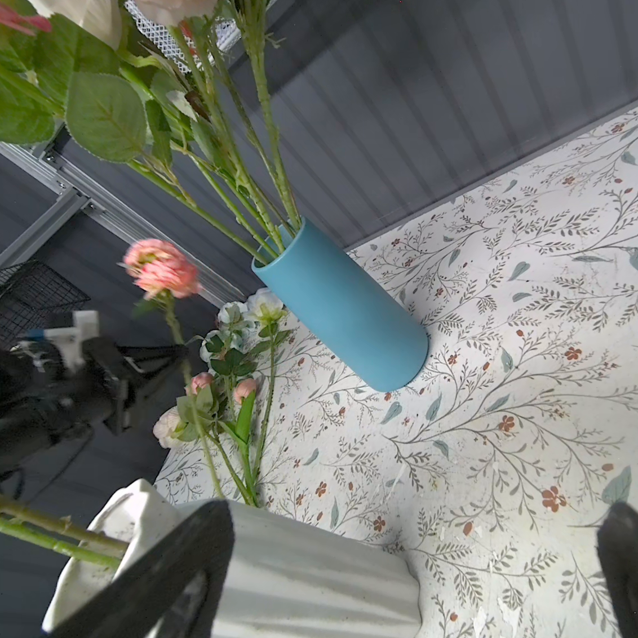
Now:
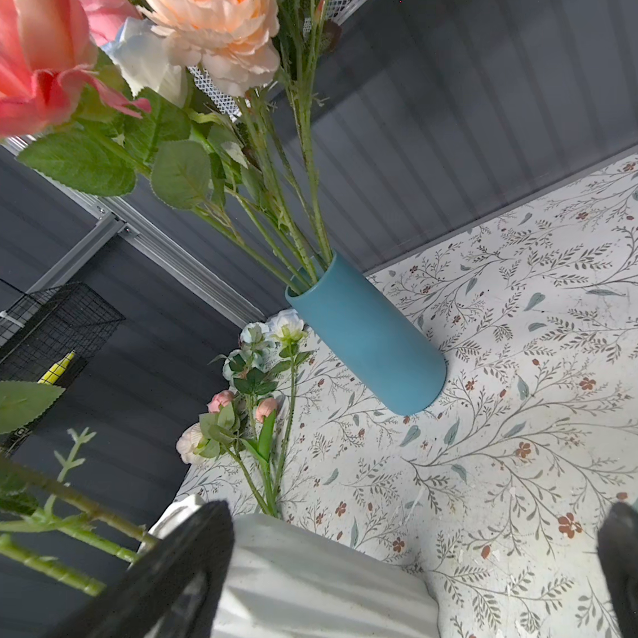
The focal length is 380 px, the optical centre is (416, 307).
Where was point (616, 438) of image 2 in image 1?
[602, 409]
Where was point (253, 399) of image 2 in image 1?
[232, 381]
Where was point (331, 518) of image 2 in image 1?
[311, 499]
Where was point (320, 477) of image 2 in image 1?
[300, 457]
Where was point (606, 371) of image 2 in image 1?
[592, 340]
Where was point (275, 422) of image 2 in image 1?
[254, 403]
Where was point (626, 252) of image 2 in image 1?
[614, 216]
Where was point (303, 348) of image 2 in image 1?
[283, 327]
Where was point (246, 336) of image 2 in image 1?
[223, 316]
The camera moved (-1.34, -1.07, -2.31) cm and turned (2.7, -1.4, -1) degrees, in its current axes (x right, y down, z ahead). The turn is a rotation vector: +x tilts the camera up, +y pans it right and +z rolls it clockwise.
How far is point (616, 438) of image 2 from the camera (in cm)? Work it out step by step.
Same point in image 1: (602, 409)
Lens distortion: small, but non-square pixels can throw off triangulation
Estimated depth: about 34.0 cm
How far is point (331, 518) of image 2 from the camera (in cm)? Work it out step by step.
Same point in image 1: (311, 499)
Lens distortion: small, but non-square pixels can throw off triangulation
Estimated depth: about 47.5 cm
